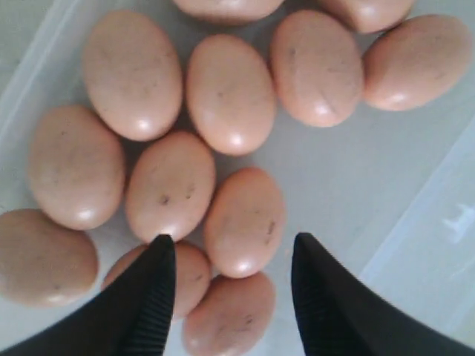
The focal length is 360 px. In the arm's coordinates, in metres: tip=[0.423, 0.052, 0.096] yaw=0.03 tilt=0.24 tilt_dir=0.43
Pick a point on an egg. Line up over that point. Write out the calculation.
Egg: at (76, 165)
Going straight down, the gripper lands at: (206, 199)
Gap right in the image ≈ -0.055 m
Gap up in the image ≈ 0.020 m
Image right, in the arm's axes = (cos(yaw), sin(yaw)) = (cos(0.03), sin(0.03)) = (1.000, 0.030)
Image up, in the arm's axes = (-sin(yaw), cos(yaw)) = (-0.030, 1.000)
Move = gap right · image right + gap up · image up = -0.055 · (1.000, 0.030) + 0.020 · (-0.030, 1.000) = (-0.056, 0.018) m
Goal = tip + move = (0.423, 0.052) + (-0.056, 0.018) = (0.367, 0.070) m
Distance to move = √((-0.056)² + 0.018²) = 0.059 m
Lined up before the move (within 0.02 m)? 0.059 ≥ 0.02, so no
